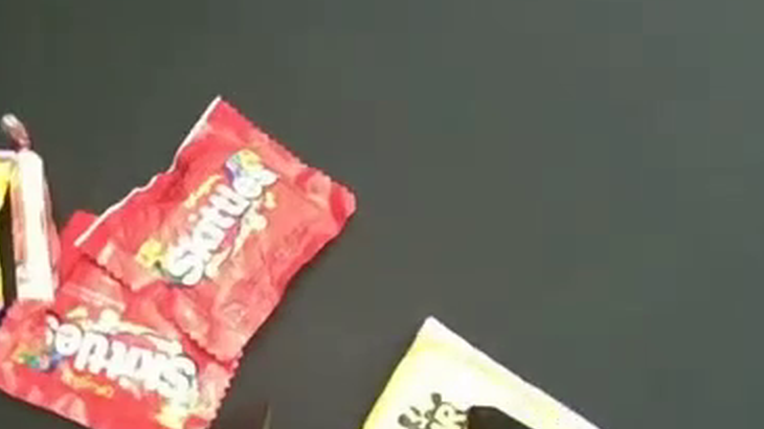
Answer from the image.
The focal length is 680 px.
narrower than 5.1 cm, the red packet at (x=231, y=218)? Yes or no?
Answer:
no
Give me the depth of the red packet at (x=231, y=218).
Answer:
It's roughly 25.1 cm from the lens.
